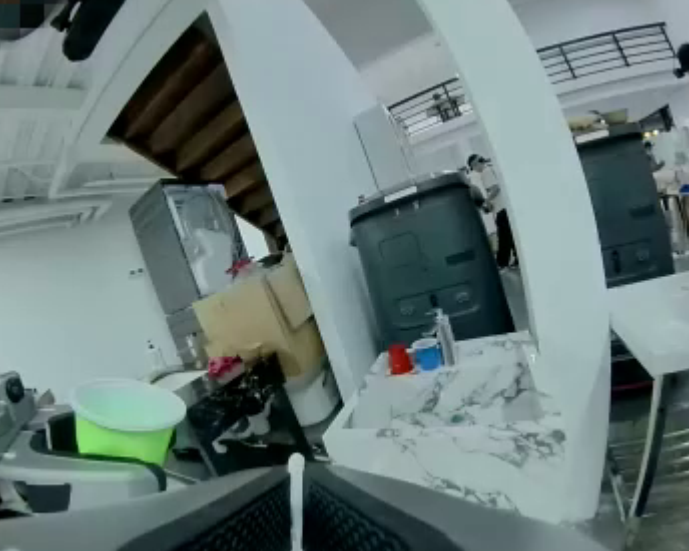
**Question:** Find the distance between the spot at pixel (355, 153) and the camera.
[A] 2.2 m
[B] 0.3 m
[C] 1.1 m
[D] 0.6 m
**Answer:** A

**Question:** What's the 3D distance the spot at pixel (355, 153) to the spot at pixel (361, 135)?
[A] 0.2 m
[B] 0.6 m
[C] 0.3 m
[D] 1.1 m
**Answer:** C

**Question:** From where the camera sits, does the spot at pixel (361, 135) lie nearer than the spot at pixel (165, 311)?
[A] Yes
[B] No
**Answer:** B

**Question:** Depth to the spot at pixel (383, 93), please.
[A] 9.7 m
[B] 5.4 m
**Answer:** B

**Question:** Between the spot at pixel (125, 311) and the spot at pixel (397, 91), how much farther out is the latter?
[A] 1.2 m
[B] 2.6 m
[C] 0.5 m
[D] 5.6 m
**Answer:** B

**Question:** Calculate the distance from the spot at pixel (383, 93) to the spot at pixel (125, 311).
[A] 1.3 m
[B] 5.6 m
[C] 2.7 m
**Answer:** B

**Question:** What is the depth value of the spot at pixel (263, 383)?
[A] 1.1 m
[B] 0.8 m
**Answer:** A

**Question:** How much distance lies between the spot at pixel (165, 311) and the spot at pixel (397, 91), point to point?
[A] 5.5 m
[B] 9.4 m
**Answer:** A

